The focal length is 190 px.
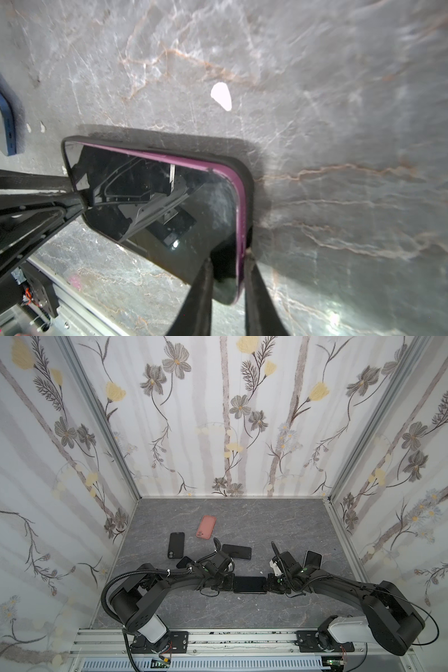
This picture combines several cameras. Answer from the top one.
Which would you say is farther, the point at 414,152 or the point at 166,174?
the point at 166,174

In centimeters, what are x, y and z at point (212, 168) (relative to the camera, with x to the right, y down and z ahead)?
(-0.5, 0.0, 8.3)

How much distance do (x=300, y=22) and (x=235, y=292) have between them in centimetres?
11.5

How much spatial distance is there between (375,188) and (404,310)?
50mm

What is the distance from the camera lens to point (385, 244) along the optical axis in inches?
2.84

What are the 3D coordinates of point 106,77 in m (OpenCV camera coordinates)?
(-0.073, -0.053, 0.118)

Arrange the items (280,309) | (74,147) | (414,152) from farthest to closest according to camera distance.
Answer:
(74,147) > (280,309) > (414,152)

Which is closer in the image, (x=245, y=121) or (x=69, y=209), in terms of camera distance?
(x=245, y=121)

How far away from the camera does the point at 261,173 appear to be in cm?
8.8

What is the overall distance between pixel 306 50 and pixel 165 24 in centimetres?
6.6

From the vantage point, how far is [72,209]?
146 mm

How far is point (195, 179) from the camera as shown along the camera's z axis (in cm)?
9.0

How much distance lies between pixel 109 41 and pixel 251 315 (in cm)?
14.5

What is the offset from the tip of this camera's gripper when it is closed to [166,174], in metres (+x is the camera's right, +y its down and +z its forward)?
(-0.031, -0.044, 0.002)

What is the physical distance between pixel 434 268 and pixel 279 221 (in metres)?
0.055

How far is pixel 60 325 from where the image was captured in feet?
1.113

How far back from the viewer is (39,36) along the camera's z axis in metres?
0.140

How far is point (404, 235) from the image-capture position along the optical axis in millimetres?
68

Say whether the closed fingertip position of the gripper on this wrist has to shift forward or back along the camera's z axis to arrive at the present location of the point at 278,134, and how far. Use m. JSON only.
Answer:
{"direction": "back", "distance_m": 0.017}

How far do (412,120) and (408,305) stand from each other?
0.068 metres

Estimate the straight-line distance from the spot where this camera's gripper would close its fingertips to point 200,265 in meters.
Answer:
0.017

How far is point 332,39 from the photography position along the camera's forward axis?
61mm

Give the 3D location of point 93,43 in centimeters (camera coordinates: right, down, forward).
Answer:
(-8.0, -7.1, 11.5)

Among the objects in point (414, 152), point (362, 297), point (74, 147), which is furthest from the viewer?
point (74, 147)

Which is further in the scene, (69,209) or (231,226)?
(69,209)

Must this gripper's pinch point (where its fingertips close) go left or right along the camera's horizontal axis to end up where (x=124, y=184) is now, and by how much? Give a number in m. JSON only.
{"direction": "left", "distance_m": 0.063}

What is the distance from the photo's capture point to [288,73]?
71mm
